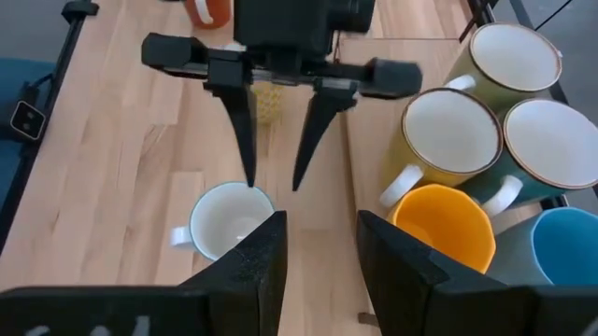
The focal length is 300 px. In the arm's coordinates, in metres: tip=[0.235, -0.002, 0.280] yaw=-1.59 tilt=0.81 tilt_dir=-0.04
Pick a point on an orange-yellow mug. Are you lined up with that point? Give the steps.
Orange-yellow mug: pixel (444, 229)
Going straight down, the gripper lands at: (300, 289)
Offset right in the image ≈ 0.151 m
Offset up in the image ≈ 0.054 m
Image right, in the arm's axes = (cos(yaw), sin(yaw)) = (cos(-1.59), sin(-1.59)) = (-0.019, -1.000)
Image up, in the arm's axes = (-sin(yaw), cos(yaw)) = (1.000, -0.019)
Move = offset right × image right + offset up × image up = 0.151 × (-0.019, -1.000) + 0.054 × (1.000, -0.019) = (0.051, -0.152) m
Target = tip + move = (0.235, -0.002) + (0.051, -0.152) = (0.286, -0.154) m
Distance to move = √(0.051² + (-0.152)²) = 0.160 m
Lined up (within 0.02 m)? 0.160 ≥ 0.02, so no
